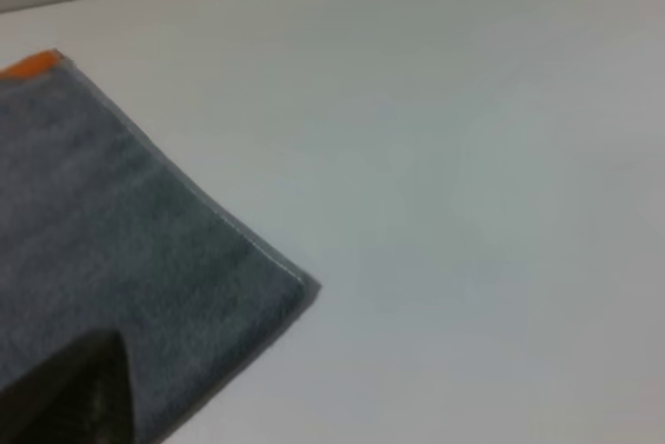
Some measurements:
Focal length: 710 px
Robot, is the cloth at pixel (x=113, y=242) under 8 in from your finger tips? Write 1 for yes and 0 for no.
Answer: 0
